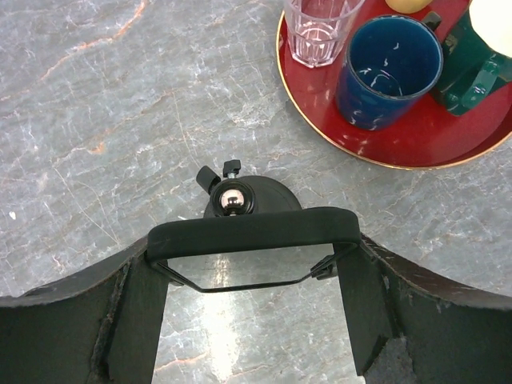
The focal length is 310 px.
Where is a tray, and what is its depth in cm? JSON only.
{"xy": [429, 139], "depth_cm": 35.7}
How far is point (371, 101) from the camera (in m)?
0.29
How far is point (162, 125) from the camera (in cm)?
38.1
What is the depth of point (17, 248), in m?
0.36
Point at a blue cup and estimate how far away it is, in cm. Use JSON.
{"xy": [394, 56], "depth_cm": 33.2}
